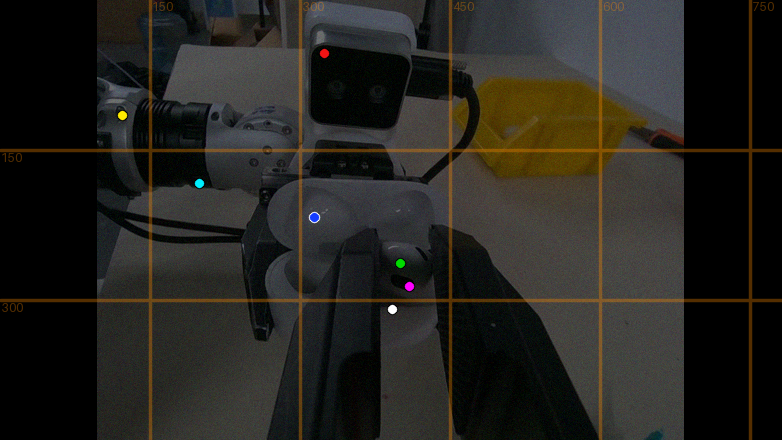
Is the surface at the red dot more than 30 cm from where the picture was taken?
no
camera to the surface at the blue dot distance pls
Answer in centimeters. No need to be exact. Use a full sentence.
The surface at the blue dot lies at roughly 10 cm from the camera.
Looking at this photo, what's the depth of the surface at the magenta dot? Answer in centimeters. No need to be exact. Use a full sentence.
The depth of the surface at the magenta dot is 10 cm.
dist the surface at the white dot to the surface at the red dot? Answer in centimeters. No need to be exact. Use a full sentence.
The estimated distance from the surface at the red dot to the surface at the white dot is 10 cm.
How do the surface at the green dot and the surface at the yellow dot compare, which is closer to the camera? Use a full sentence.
In the depth comparison of the surface at the green dot and the surface at the yellow dot, the closer one is the surface at the green dot.
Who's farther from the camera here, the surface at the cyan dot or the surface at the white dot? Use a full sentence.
Between the surface at the white dot and the surface at the cyan dot, the one that lies farther from the camera is the surface at the cyan dot.
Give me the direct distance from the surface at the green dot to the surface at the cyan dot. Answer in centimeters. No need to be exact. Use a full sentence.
Measured in 3D, the distance from the surface at the green dot to the surface at the cyan dot is 17 cm.
